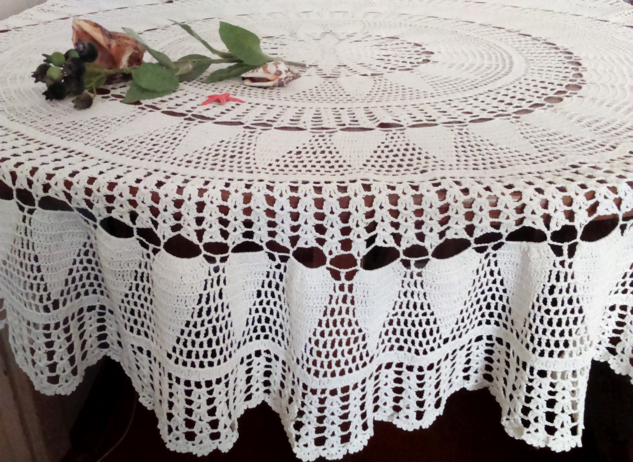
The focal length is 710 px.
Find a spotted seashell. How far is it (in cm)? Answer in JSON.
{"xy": [109, 45], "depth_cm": 88.8}
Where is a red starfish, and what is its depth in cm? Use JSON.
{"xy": [221, 99], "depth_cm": 86.0}
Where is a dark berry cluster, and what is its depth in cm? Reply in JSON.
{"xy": [67, 74], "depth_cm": 82.4}
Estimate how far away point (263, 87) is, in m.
0.913
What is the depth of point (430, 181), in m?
0.682
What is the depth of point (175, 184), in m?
0.679
